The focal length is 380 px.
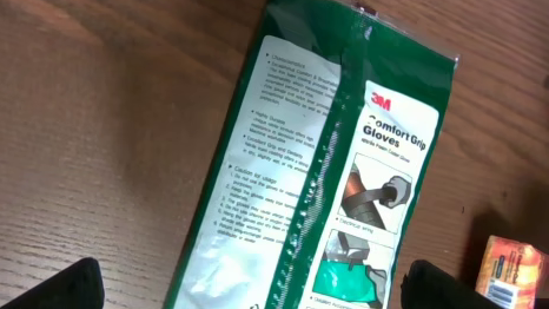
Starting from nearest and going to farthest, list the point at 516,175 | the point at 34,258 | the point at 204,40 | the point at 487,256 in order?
the point at 34,258, the point at 204,40, the point at 487,256, the point at 516,175

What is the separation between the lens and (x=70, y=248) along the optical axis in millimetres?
195

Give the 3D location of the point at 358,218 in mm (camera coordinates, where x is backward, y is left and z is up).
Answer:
(-236, -50, -39)

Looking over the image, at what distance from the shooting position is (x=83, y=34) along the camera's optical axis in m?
0.199

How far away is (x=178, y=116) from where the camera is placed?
8.45 inches

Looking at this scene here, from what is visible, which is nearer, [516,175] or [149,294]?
[149,294]

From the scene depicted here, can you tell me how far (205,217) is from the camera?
210 millimetres

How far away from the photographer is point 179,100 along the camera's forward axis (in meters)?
0.215

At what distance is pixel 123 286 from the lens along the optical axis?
8.01 inches

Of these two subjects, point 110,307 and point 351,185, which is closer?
point 110,307

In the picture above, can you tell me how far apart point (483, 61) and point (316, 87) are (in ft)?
0.461

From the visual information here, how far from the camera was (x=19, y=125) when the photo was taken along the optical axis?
0.618 feet

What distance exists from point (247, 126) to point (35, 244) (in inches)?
5.04

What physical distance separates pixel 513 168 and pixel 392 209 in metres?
0.114

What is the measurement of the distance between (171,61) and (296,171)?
9.5 cm

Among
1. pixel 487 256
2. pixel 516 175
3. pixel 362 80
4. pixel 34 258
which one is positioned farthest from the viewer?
pixel 516 175

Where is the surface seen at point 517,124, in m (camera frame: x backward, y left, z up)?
(-0.295, -0.181, 0.023)

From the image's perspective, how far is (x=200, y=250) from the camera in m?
0.208

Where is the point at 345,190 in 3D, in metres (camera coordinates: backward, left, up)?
(-0.234, -0.042, -0.021)

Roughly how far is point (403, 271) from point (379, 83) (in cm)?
12.5

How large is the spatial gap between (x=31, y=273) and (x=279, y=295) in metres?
0.133

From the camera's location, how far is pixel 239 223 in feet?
0.704

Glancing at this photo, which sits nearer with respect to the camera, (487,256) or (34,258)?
(34,258)
